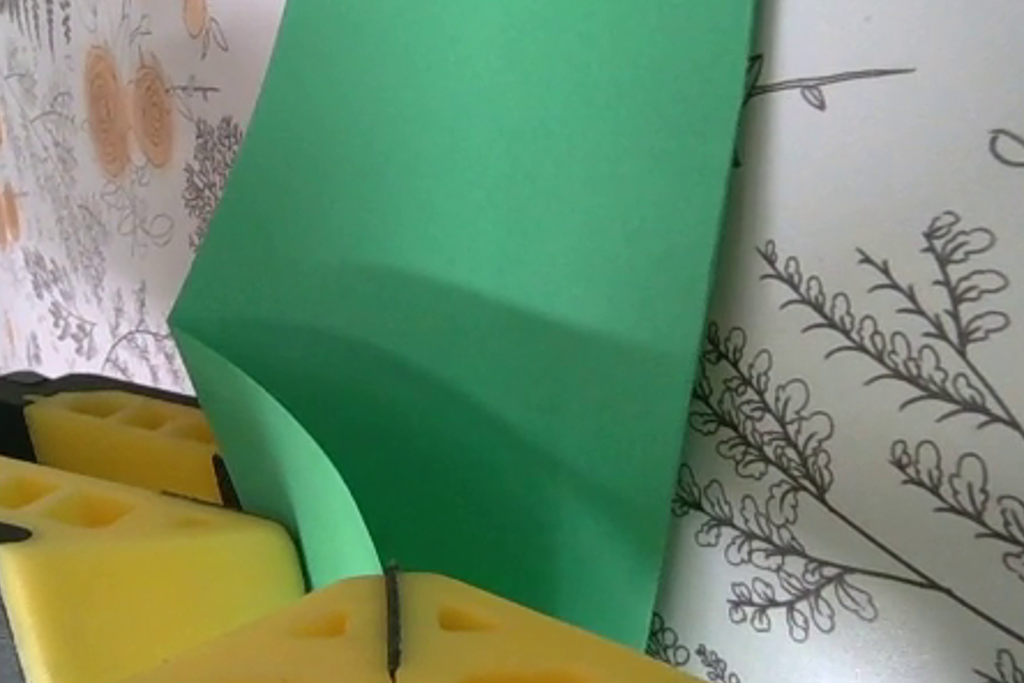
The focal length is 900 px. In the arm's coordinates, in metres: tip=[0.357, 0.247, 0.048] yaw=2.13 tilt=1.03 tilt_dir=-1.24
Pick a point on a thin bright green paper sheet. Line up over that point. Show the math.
Thin bright green paper sheet: at (439, 314)
Spot straight below the gripper: (598, 535)
Offset right in the image ≈ -0.028 m
Offset up in the image ≈ 0.022 m
Image right, in the arm's axes = (cos(yaw), sin(yaw)) = (cos(2.13), sin(2.13)) = (-0.531, 0.848)
Image up, in the arm's axes = (-sin(yaw), cos(yaw)) = (-0.848, -0.531)
Move = offset right * image right + offset up * image up = -0.028 * (-0.531, 0.848) + 0.022 * (-0.848, -0.531) = (-0.004, -0.035) m
New position = tip + move = (0.357, 0.247) + (-0.004, -0.035) = (0.353, 0.212) m
Distance to move = sqrt((-0.004)^2 + (-0.035)^2) = 0.035 m
Already lined up (within 0.02 m)? 0.035 >= 0.02, so no
